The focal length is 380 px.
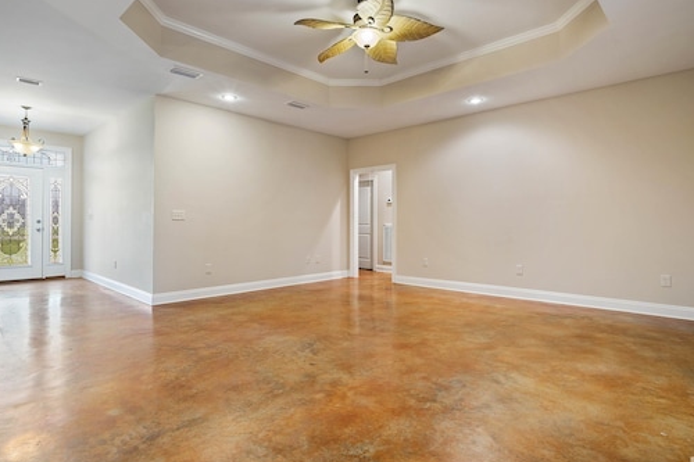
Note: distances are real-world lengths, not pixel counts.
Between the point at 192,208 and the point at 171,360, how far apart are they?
2908 mm

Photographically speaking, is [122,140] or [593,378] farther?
[122,140]

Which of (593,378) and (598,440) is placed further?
(593,378)

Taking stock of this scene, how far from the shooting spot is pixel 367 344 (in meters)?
3.56

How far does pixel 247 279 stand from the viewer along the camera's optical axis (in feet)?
20.5

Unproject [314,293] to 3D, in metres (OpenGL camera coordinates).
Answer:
(-0.53, -1.00, -6.14)

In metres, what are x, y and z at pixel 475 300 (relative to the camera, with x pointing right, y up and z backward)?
(1.87, -1.01, -5.64)

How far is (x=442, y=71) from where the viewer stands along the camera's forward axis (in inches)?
204

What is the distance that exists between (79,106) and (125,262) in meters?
2.50

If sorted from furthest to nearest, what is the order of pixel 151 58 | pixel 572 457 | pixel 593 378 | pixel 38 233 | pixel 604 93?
pixel 38 233
pixel 604 93
pixel 151 58
pixel 593 378
pixel 572 457

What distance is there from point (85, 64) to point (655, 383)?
6.10 meters

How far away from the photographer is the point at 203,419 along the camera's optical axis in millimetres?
2214

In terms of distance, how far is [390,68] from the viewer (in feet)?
17.5

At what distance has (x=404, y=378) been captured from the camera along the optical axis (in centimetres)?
282

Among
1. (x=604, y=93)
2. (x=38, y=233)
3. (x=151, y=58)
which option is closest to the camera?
(x=151, y=58)

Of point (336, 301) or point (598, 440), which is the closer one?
point (598, 440)

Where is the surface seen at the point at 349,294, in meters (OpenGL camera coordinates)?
(0.02, -1.00, -6.06)

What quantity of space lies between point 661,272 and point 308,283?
512 centimetres

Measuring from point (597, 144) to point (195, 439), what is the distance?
558 centimetres

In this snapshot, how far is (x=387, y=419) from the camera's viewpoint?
223 centimetres

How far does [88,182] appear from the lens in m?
7.39

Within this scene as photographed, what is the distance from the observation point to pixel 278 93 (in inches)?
204

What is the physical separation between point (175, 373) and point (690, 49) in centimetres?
574
